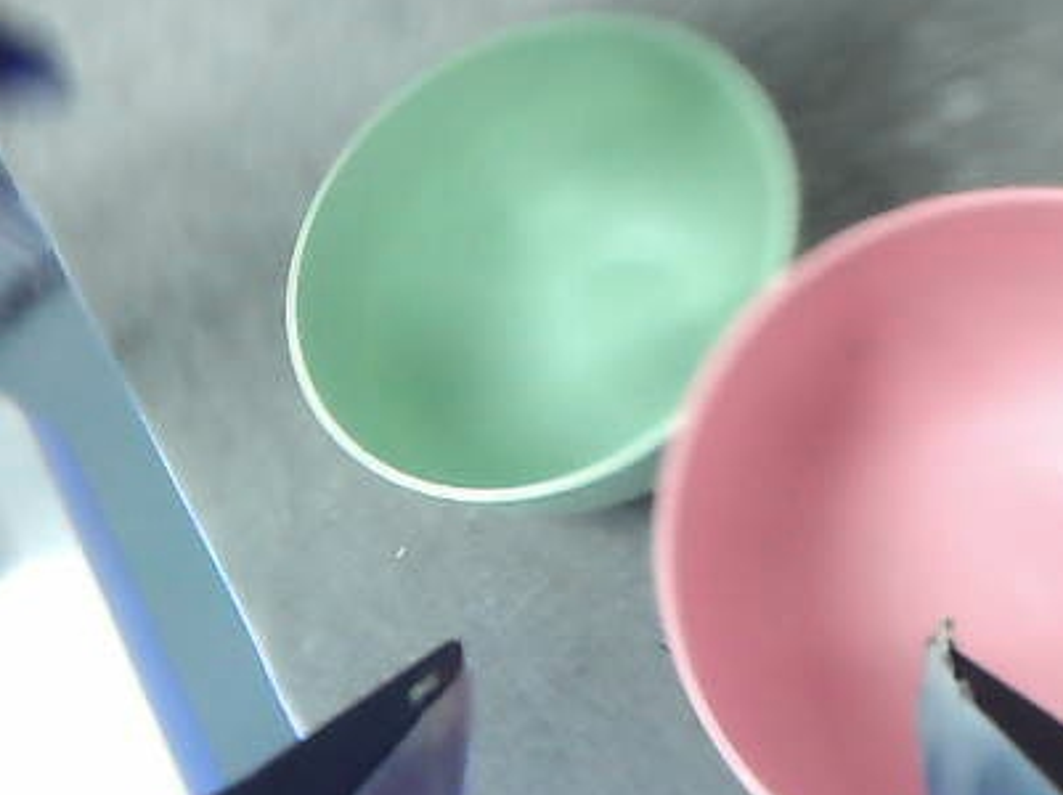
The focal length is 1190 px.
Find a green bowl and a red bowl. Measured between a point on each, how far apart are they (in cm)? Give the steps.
Green bowl: at (526, 258), depth ≈ 40.5 cm
Red bowl: at (1061, 420), depth ≈ 31.5 cm
Difference in the image plane ≈ 16.4 cm
Depth difference = 40.5 - 31.5 = 9.0 cm
Total distance = √(difference in the image plane² + depth difference²) = √(16.4² + 9.0²) = 18.7 cm
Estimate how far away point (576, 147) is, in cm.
38.9
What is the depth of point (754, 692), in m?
0.265
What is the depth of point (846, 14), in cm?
41.2
